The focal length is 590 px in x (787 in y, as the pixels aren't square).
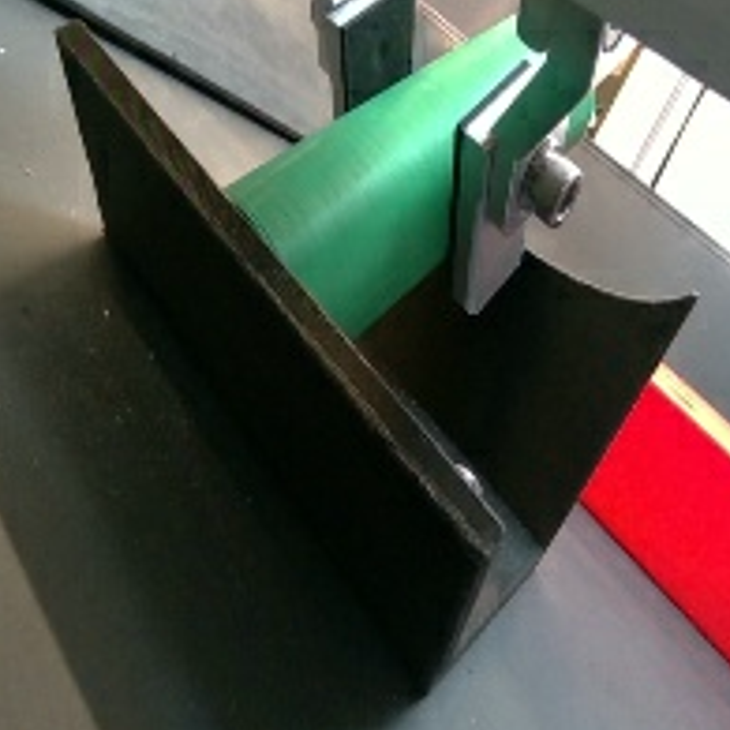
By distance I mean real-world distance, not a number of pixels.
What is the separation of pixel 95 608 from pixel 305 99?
0.404m

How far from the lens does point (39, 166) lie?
0.529 ft

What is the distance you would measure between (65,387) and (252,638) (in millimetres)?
49

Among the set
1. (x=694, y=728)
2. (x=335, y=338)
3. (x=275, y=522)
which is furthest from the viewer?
(x=694, y=728)

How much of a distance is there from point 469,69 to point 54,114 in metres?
0.141

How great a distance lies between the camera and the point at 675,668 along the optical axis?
0.615 feet

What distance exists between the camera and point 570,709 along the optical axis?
13.4cm

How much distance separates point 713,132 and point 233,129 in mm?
1753

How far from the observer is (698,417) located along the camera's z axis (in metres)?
0.250

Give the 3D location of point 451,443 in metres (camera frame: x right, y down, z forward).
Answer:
(0.027, 0.018, 0.181)

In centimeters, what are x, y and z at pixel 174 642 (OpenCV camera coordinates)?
(-2.7, 3.0, 8.6)

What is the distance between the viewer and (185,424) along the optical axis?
0.401 feet

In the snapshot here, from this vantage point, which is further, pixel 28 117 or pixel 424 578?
pixel 28 117

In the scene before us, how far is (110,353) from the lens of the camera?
4.86 inches

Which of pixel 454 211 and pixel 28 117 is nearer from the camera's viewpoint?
pixel 454 211

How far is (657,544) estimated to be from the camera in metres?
0.234

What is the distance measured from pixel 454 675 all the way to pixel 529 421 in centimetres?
6.9

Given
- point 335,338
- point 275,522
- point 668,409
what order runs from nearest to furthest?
1. point 335,338
2. point 275,522
3. point 668,409

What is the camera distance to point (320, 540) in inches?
4.70

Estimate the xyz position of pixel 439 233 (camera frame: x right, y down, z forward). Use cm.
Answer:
(1.7, -2.2, 12.7)

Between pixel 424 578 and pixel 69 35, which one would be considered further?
pixel 69 35

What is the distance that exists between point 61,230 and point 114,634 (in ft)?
0.303

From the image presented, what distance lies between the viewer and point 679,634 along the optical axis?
0.688 feet
